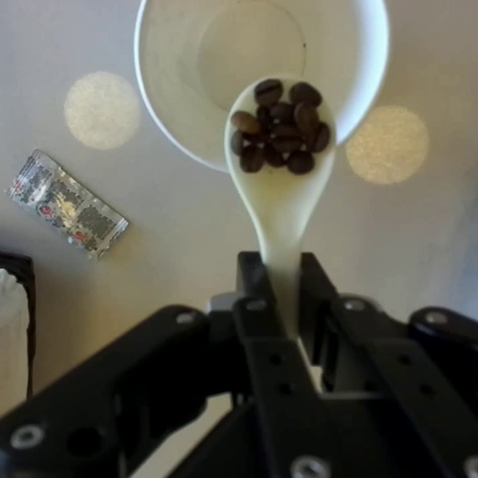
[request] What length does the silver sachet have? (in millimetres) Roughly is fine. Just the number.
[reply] 76
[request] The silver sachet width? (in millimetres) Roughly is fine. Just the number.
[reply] 33
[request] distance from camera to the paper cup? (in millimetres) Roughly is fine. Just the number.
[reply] 271
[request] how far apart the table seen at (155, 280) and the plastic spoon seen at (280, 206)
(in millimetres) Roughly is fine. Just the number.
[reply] 183
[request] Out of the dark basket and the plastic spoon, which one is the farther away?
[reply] dark basket
